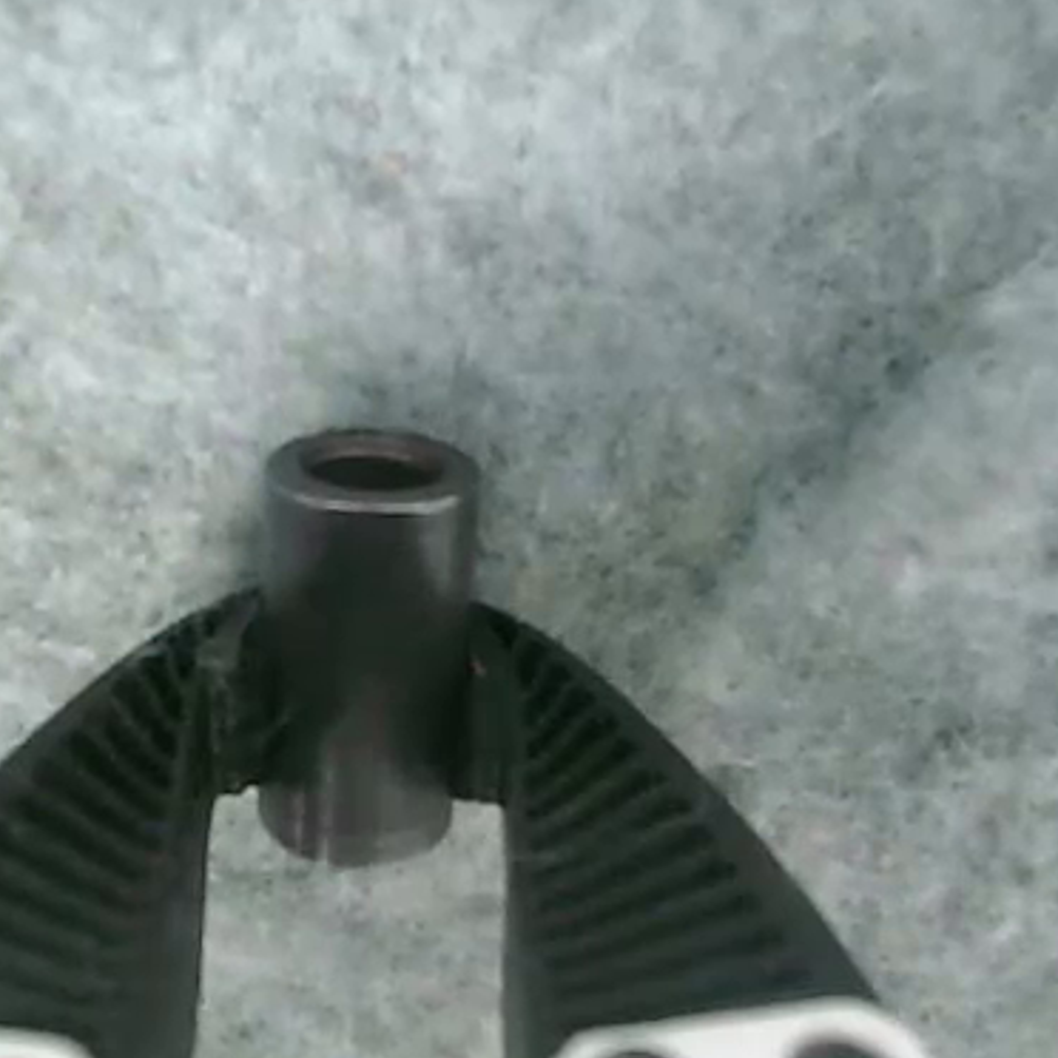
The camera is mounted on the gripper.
range to the dark sleeve (centimetres)	10.3
length estimate for the dark sleeve (centimetres)	3.7
true width of the dark sleeve (centimetres)	1.6
